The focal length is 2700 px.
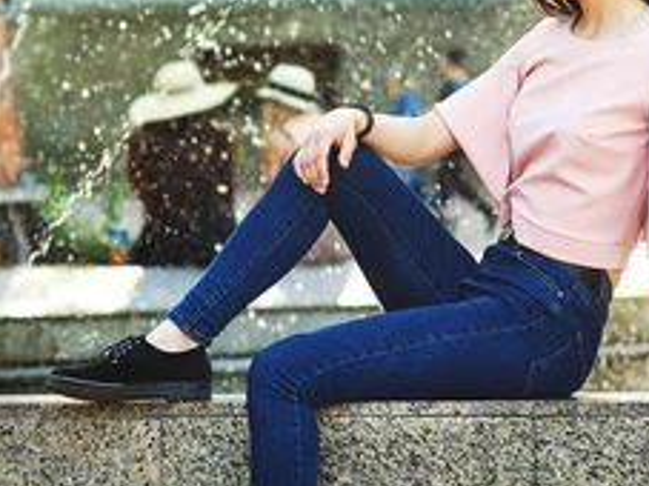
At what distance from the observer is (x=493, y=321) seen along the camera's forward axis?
4.52 metres

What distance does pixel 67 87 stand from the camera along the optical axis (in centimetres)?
2063

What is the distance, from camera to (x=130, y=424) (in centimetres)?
455

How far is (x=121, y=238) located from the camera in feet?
47.9

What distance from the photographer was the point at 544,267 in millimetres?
4582

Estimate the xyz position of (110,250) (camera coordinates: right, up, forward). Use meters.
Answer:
(-1.14, -0.04, 14.41)

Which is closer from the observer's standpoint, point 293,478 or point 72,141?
point 293,478

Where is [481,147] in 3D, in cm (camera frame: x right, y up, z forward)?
(28, 17, 475)

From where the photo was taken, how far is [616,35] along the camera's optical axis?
467 centimetres

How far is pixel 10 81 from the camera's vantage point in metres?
13.0

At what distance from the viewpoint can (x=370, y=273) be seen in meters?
4.80

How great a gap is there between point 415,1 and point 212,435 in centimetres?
1581

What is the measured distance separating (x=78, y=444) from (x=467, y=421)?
0.66m

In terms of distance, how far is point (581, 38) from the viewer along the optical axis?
4.72m

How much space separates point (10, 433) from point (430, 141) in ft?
2.92

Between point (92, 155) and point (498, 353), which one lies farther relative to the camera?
point (92, 155)

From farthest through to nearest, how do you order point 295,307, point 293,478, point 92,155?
1. point 92,155
2. point 295,307
3. point 293,478

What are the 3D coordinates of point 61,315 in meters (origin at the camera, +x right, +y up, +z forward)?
(-0.76, -0.21, 7.83)

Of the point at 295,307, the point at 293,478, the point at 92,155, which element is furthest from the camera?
the point at 92,155

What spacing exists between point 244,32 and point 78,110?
1391 millimetres

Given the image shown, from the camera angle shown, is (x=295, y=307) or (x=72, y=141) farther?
(x=72, y=141)

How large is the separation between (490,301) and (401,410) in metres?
0.25

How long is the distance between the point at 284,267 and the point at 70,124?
1587 cm
